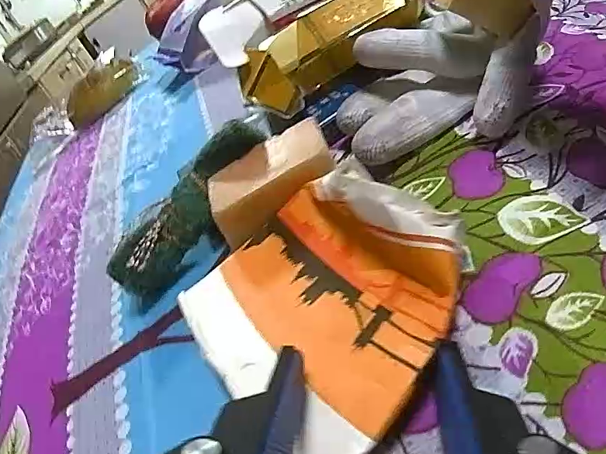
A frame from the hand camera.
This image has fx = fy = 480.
Query: If the camera had to face away from the white glove, which way would it rotate, right or left?
1) left
2) right
Result: 1) left
Query: If a cloth is pulled across the picture starting from the right edge, which gets covered first: the white glove or the green scourer?
1) the green scourer
2) the white glove
Result: 2) the white glove
Query: Scanning the image like a line of English text, which would you come to first, the orange sponge or the green scourer?
1) the orange sponge
2) the green scourer
Result: 2) the green scourer
Query: Trimming the picture strip by strip from its top, does the gold packet at <337, 38> survive longer than the green scourer?
1) yes
2) no
Result: 2) no
Query: Rotating the picture 90 degrees counterclockwise, which would sit farther right, the orange sponge or the gold packet at <337, 38>?
1) the gold packet
2) the orange sponge
Result: 2) the orange sponge
